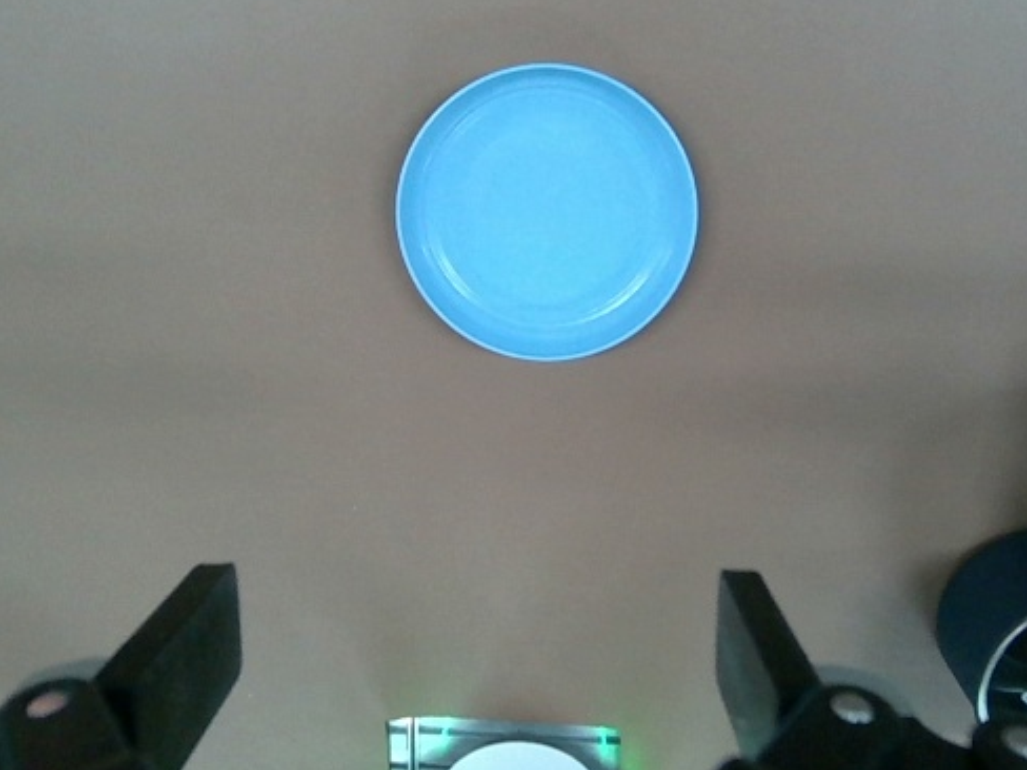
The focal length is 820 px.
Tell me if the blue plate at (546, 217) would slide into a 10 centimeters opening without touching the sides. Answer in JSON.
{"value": false}
